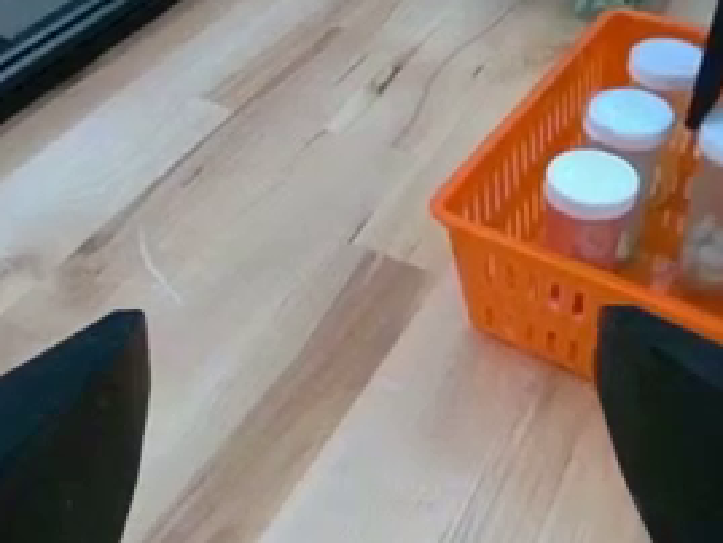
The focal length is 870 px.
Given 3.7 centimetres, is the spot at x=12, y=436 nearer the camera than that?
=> Nope
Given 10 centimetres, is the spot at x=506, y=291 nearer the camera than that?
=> Nope
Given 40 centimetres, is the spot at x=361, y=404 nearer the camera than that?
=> Yep
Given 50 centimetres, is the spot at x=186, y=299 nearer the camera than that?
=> Yep
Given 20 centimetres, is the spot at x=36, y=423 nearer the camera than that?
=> Yep
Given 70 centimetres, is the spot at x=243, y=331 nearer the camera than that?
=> Yep
